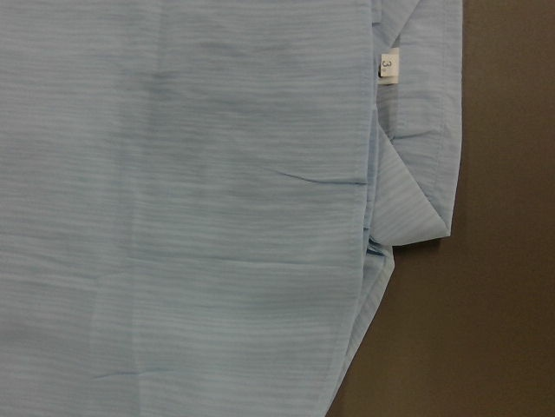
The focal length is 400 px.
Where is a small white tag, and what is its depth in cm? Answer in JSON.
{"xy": [390, 60], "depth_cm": 26.9}
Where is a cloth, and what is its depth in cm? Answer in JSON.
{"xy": [214, 175], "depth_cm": 27.6}
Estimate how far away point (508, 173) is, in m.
0.255
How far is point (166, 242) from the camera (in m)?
0.274
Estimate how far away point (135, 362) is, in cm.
26.8
